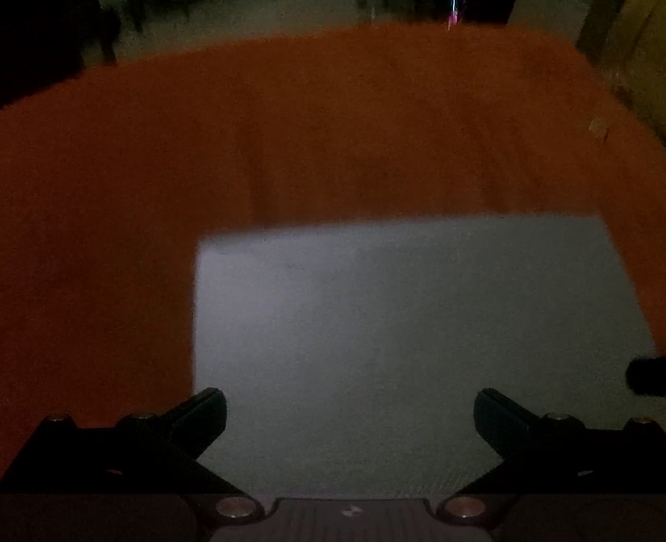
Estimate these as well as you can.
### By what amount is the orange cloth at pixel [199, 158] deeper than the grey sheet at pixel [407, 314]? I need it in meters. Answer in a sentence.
That's about 0.251 m.

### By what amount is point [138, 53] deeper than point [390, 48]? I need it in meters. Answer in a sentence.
That's about 1.019 m.

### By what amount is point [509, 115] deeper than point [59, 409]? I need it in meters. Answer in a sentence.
That's about 0.270 m.

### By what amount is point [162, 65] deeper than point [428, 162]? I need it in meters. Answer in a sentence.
That's about 0.153 m.

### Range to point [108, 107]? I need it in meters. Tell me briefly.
0.590 m, roughly.

